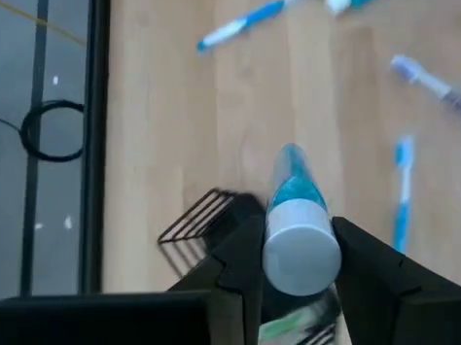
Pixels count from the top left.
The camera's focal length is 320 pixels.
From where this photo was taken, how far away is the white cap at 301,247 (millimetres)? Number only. 82
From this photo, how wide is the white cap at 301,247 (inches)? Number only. 0.8
